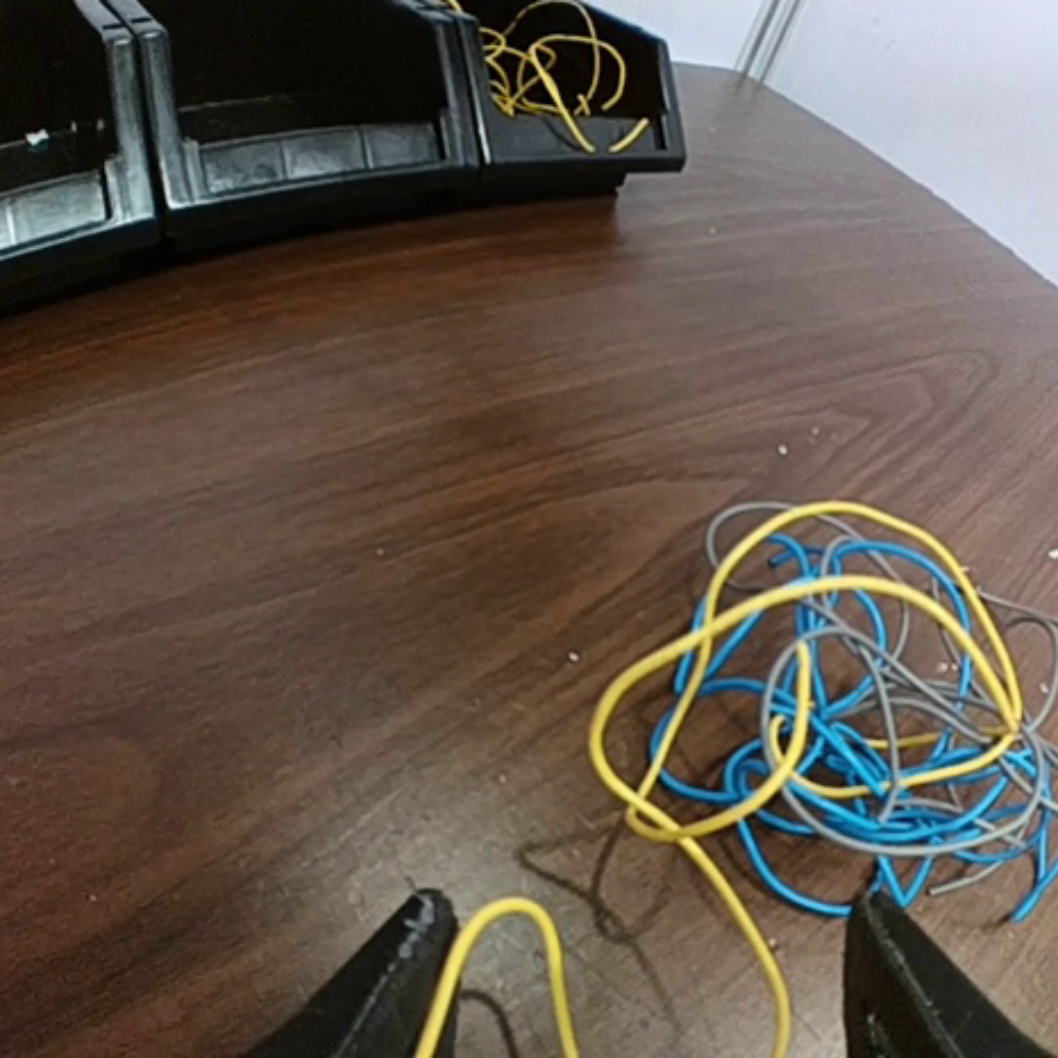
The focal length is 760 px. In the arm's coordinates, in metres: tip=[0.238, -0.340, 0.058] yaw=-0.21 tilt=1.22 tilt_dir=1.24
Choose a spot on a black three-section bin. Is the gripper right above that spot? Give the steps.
Black three-section bin: pixel (278, 116)
Spot straight below the gripper: (568, 989)
Gap right in the picture ~ -0.180 m
Gap up in the picture ~ 0.324 m
Picture right, in the arm's axes = (cos(yaw), sin(yaw)) = (cos(-0.21), sin(-0.21)) = (0.978, -0.208)
Picture up, in the arm's axes = (-sin(yaw), cos(yaw)) = (0.208, 0.978)
Move = gap right * picture right + gap up * picture up = -0.180 * (0.978, -0.208) + 0.324 * (0.208, 0.978) = (-0.109, 0.354) m
Target = tip + move = (0.238, -0.340) + (-0.109, 0.354) = (0.129, 0.014) m
Length of the move = sqrt((-0.109)**2 + 0.354**2) = 0.370 m
Lined up (within 0.02 m)? 0.370 >= 0.02, so no
